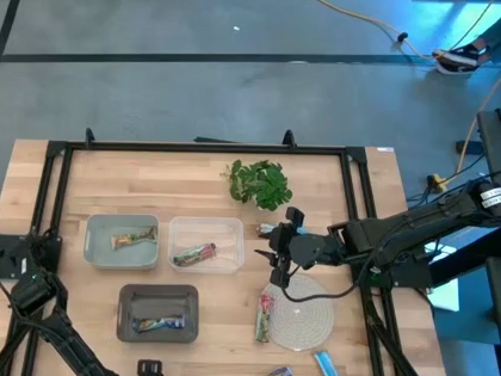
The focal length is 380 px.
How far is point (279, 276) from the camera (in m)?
0.827
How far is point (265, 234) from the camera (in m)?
0.913
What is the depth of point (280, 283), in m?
0.826
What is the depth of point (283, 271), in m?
0.831
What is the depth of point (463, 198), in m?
0.684
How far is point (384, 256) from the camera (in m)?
0.903
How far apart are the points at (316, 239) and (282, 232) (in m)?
0.094
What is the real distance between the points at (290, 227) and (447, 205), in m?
0.306
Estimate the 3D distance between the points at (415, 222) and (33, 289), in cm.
71.4
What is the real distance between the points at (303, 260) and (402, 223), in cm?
19.9
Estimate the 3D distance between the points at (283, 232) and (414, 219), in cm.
24.5
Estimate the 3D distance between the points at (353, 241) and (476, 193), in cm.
24.9
